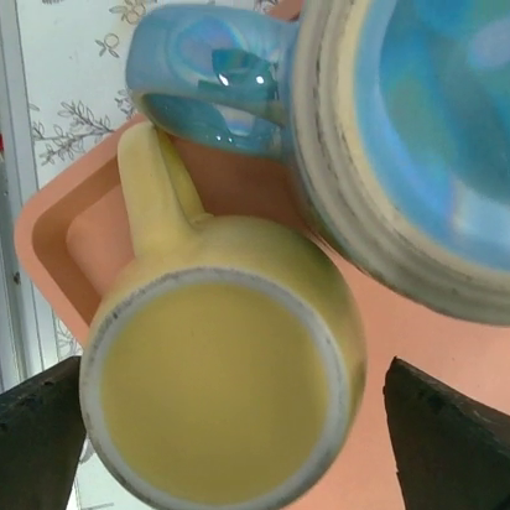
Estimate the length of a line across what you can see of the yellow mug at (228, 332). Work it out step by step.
Actual size ≈ 5.8 cm
Endpoints: (98, 309), (365, 356)
Size in the image = √((365 − 98)² + (356 − 309)²) = 271 px
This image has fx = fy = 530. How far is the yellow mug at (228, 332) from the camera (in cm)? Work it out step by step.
Distance = focal length × actual size ÷ size in the image = 530 × 5.8 ÷ 271 = 11.3 cm
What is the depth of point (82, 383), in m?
0.113
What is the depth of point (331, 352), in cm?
10.5
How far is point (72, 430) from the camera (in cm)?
13.2
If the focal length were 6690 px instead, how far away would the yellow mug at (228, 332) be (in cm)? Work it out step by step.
Distance = focal length × actual size ÷ size in the image = 6690 × 5.8 ÷ 271 = 143.2 cm
